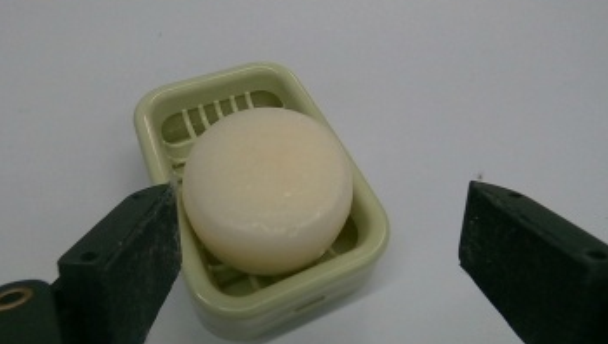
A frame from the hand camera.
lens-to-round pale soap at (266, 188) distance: 13.9 centimeters
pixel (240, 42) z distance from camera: 25.8 centimeters
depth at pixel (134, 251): 7.1 centimeters
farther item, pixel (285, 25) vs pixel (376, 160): pixel (285, 25)
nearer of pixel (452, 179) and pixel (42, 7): pixel (452, 179)
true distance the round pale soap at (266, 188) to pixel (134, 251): 7.1 centimeters
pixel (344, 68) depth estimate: 25.4 centimeters
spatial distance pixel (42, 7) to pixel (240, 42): 14.5 centimeters
